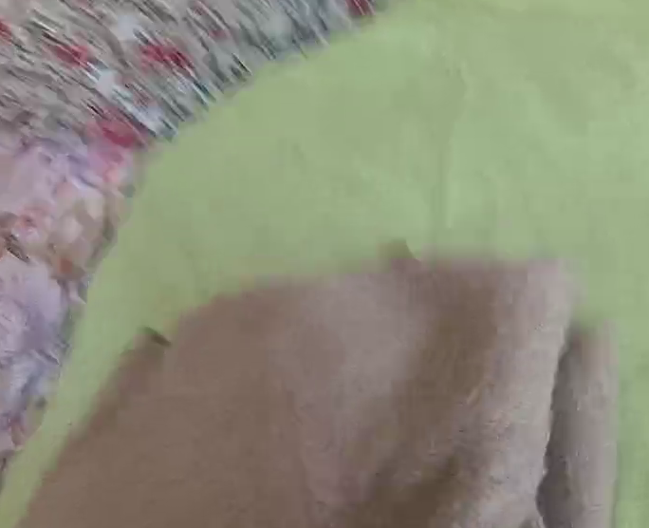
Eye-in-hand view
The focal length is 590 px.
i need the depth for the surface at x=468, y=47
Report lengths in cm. 31
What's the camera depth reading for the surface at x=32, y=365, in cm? 54
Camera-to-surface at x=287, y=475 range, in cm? 14
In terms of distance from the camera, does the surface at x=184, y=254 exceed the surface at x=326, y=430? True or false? True
